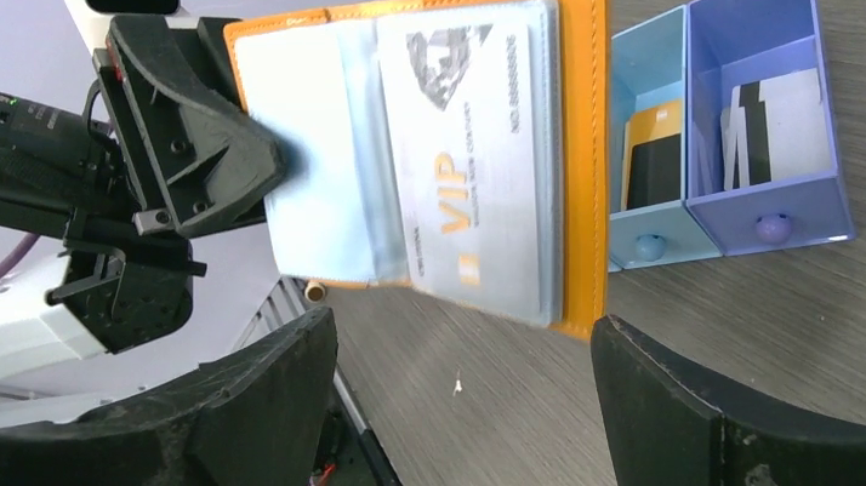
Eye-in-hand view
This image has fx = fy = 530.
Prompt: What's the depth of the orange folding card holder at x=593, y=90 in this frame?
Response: Looks like 13.6 centimeters.

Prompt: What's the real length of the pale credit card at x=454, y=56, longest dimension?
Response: Approximately 9.0 centimeters.

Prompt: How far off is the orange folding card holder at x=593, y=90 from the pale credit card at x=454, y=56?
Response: They're about 4.1 centimeters apart.

